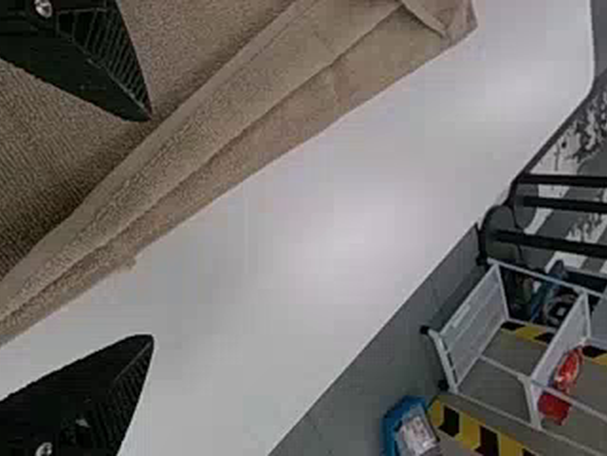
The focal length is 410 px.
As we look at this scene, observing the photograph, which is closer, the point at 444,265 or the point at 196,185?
the point at 196,185

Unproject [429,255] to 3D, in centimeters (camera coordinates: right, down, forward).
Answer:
(13.0, 2.8, 42.1)

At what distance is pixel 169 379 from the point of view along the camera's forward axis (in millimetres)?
269

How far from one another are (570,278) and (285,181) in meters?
2.556

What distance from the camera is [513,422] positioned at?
173.4cm

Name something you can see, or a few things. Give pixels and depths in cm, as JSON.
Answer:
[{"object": "towel", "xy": [222, 122], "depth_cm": 26.1}]

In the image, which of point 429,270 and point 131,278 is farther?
point 429,270

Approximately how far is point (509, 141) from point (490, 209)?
171.1cm

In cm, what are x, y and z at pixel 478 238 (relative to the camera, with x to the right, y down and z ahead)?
(87.7, 5.2, 202.5)

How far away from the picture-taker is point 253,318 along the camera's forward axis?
30.2 centimetres

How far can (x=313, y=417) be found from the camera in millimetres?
1498

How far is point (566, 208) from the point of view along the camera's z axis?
1994 mm

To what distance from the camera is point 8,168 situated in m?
0.200

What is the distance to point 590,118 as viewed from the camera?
9.074 ft

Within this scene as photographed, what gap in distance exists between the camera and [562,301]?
2.177 meters

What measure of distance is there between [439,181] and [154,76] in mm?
288

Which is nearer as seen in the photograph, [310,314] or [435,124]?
[310,314]

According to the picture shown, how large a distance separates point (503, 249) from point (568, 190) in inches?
36.03
